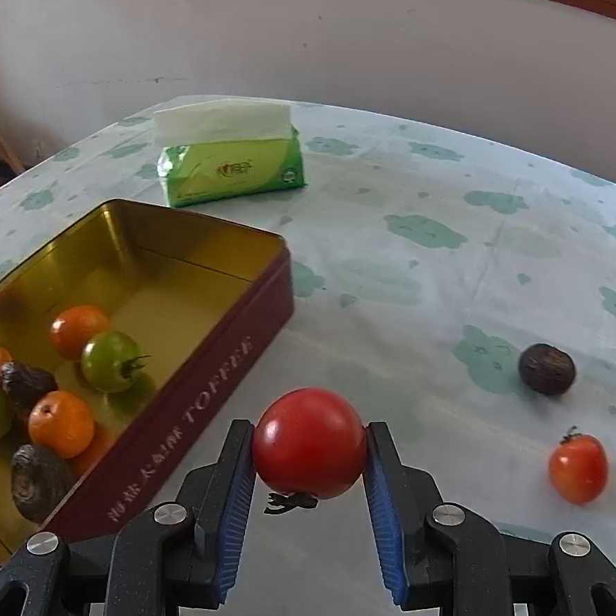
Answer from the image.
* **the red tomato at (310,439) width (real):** 2.9 cm
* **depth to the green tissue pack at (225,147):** 36.5 cm
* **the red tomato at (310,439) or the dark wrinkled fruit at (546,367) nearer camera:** the red tomato
